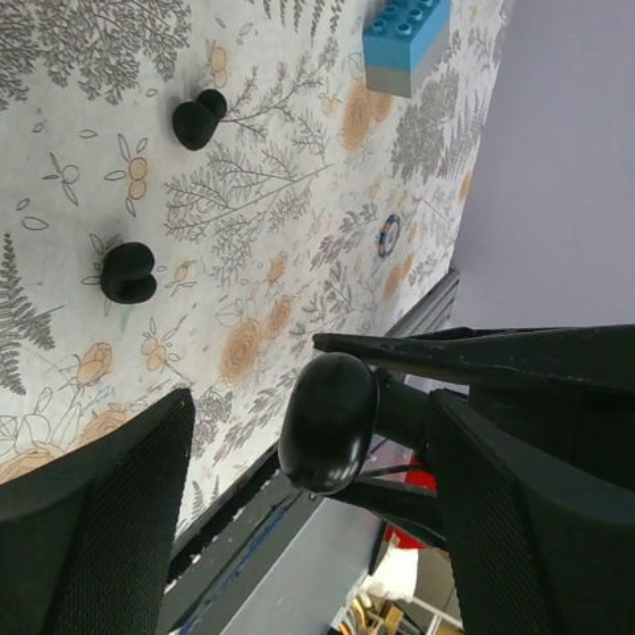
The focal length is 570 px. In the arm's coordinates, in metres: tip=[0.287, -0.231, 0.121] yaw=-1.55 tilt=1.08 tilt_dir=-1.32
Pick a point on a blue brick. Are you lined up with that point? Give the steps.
Blue brick: pixel (405, 29)
Going straight down, the gripper lands at: (25, 279)
Error right in the image ≈ 0.259 m
Error up in the image ≈ 0.035 m
Image right, in the arm's axes = (cos(yaw), sin(yaw)) = (cos(-1.55), sin(-1.55)) = (0.021, -1.000)
Image up, in the arm's axes = (-sin(yaw), cos(yaw)) = (1.000, 0.021)
Move = error right × image right + error up × image up = 0.259 × (0.021, -1.000) + 0.035 × (1.000, 0.021) = (0.040, -0.258) m
Goal = tip + move = (0.287, -0.231) + (0.040, -0.258) = (0.327, -0.489) m
Length of the move = √(0.040² + (-0.258)²) = 0.261 m
Lined up (within 0.02 m)? 0.261 ≥ 0.02, so no
